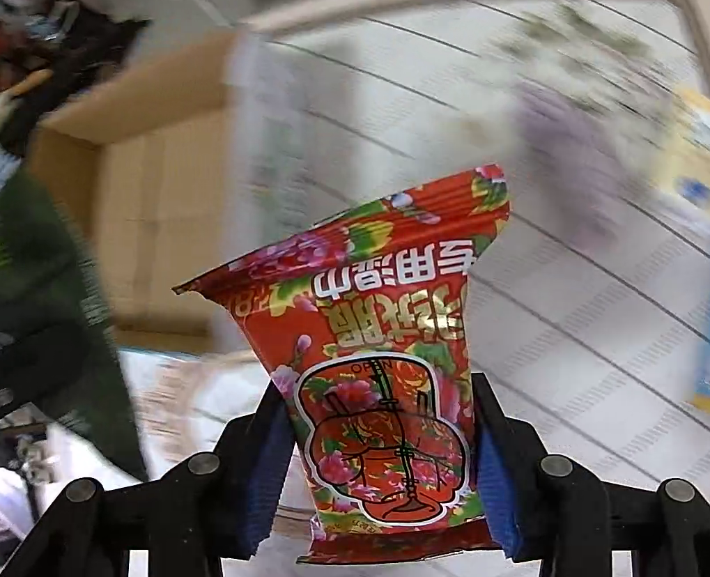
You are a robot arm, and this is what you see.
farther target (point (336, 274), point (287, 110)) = Point (287, 110)
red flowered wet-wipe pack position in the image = (374, 356)
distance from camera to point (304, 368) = 105 mm
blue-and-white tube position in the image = No blue-and-white tube visible
